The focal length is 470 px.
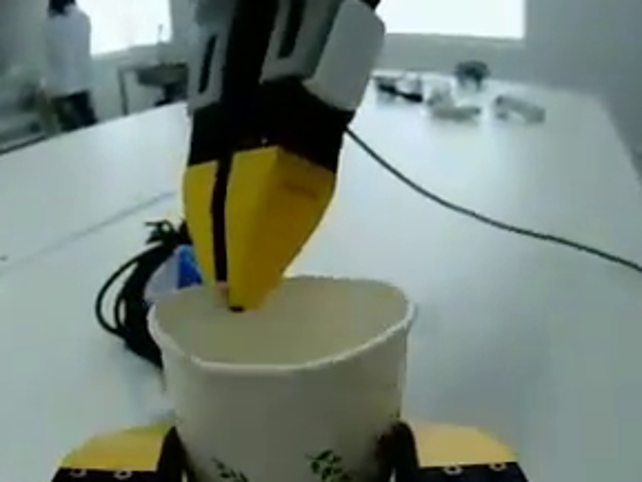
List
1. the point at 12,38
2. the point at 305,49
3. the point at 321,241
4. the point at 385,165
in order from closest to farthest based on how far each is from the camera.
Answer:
the point at 305,49 < the point at 321,241 < the point at 385,165 < the point at 12,38

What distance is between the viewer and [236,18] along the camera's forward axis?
0.156m

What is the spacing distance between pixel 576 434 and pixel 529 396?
39 millimetres

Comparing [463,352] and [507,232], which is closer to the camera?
[463,352]

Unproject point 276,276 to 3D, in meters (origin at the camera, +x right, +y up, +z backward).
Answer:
(-0.013, -0.011, -0.141)

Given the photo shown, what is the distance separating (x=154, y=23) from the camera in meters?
3.016

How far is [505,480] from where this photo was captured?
0.264 feet

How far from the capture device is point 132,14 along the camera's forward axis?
3073 millimetres

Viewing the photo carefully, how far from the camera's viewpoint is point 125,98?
298.0cm

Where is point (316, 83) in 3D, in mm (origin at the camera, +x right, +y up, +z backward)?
(-1, 45, -129)

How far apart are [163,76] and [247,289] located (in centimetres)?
307.5

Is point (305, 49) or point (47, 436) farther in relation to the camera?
point (47, 436)

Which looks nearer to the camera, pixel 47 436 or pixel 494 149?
pixel 47 436

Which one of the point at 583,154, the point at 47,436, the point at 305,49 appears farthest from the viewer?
the point at 583,154

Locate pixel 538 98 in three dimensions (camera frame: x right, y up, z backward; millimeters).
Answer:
(679, 427, -1294)

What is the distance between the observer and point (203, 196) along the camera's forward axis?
0.149 m

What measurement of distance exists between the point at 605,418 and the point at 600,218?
32.1 centimetres

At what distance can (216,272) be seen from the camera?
0.477 ft

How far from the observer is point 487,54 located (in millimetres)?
2177

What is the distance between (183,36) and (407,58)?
157.1cm

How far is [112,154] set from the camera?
0.777m

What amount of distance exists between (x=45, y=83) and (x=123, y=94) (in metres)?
0.582

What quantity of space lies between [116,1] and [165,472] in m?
3.883
